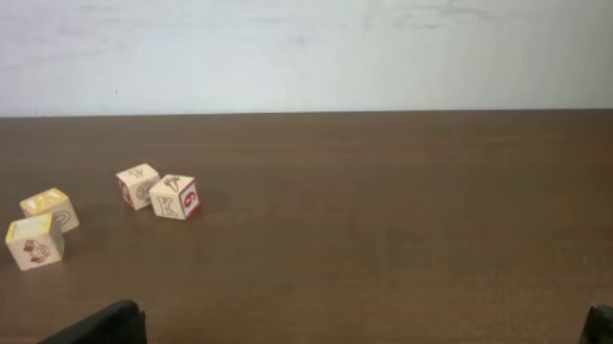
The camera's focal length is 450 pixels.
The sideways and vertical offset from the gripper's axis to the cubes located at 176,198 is 0.169m to the left and 0.130m down.
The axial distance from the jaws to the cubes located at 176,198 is 0.283m.
